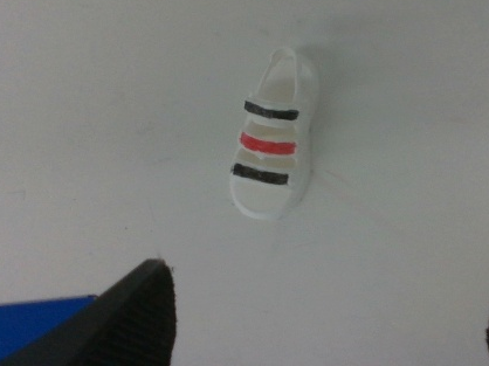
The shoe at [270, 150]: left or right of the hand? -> Left.
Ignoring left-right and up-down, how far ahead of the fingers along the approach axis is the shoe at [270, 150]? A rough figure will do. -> 10 inches.
